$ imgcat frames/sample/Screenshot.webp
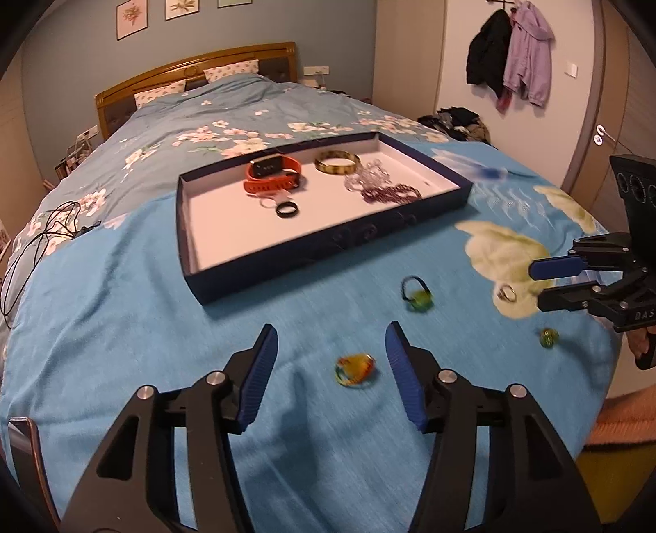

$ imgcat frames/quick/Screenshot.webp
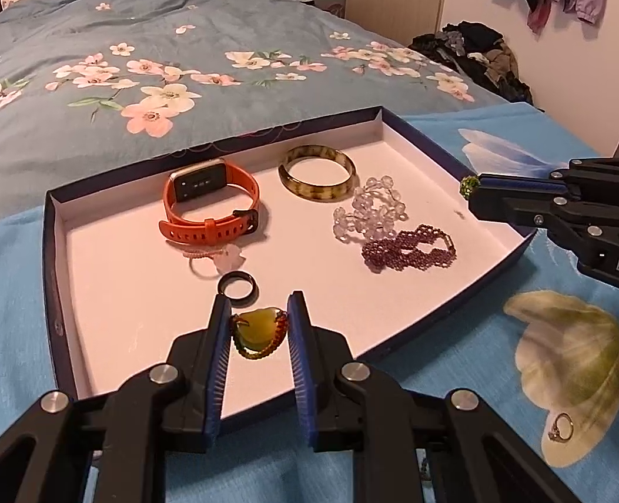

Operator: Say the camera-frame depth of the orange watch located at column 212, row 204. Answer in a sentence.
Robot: The orange watch located at column 212, row 204 sits 24.9 cm from the camera.
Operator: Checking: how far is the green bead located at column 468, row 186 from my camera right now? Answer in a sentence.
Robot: The camera sees the green bead located at column 468, row 186 at a depth of 17.5 cm.
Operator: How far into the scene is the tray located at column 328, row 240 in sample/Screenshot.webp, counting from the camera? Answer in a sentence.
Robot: The picture puts the tray located at column 328, row 240 in sample/Screenshot.webp at a depth of 18.6 cm.
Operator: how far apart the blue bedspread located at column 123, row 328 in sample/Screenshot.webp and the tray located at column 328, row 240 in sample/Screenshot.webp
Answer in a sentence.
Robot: Measured point to point, the blue bedspread located at column 123, row 328 in sample/Screenshot.webp and the tray located at column 328, row 240 in sample/Screenshot.webp are 17.8 cm apart.
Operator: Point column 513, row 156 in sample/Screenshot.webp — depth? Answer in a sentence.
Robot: The camera is separated from point column 513, row 156 in sample/Screenshot.webp by 122.6 cm.
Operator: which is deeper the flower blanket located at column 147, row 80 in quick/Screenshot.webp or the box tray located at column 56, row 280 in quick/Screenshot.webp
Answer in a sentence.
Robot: Between the flower blanket located at column 147, row 80 in quick/Screenshot.webp and the box tray located at column 56, row 280 in quick/Screenshot.webp, the more distant from the lens is the flower blanket.
